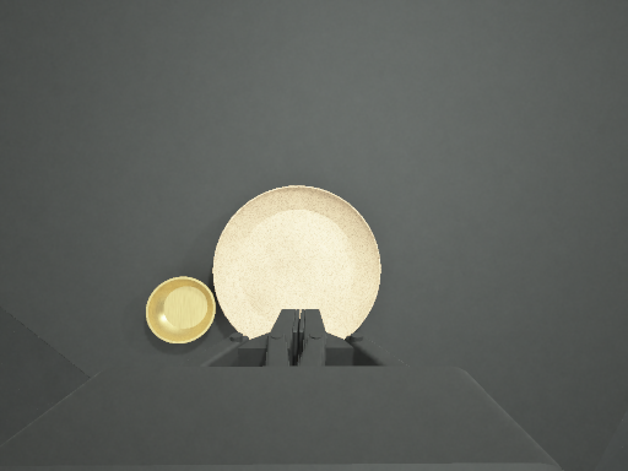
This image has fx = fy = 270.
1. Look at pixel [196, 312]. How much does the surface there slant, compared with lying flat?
Roughly 0°
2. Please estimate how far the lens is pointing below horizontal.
Roughly 80°
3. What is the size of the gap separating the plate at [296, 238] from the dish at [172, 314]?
Roughly 0.007 metres
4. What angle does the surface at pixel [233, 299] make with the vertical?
Roughly 53°
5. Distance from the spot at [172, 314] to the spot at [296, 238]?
Roughly 0.148 metres
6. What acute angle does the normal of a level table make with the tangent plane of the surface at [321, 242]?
Roughly 90°
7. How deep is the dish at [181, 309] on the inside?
Roughly 0.014 metres
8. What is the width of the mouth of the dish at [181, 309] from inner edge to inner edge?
Roughly 0.060 metres
